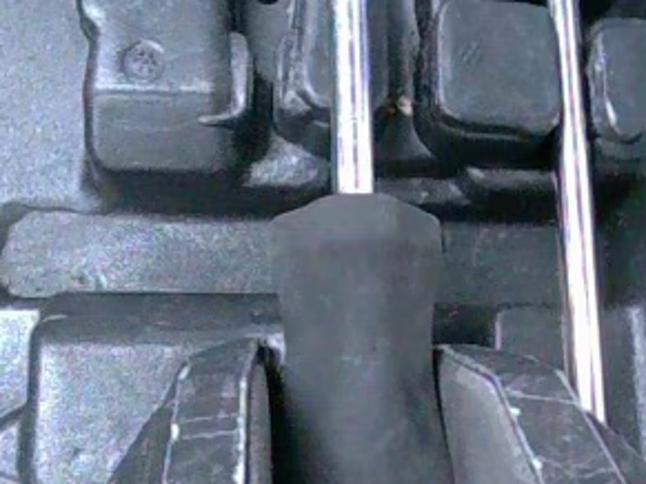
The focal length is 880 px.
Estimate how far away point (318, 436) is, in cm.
9.9
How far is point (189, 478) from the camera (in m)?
0.07
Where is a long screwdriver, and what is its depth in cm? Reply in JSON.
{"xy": [358, 260], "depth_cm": 10.0}
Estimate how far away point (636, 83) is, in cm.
11.5
